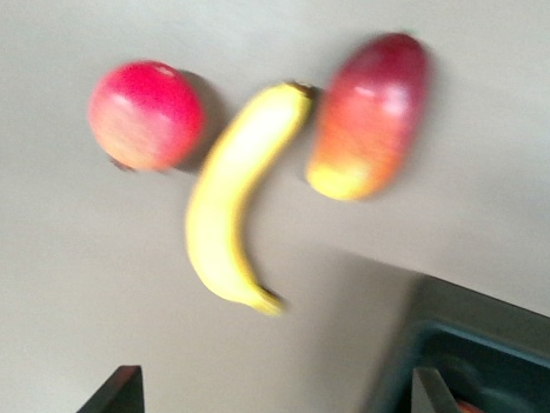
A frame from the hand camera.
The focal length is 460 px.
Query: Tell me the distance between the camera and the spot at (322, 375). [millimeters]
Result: 410 mm
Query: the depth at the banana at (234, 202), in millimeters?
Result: 356 mm
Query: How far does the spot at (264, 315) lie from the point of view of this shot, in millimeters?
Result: 410 mm
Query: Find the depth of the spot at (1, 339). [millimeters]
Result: 493 mm
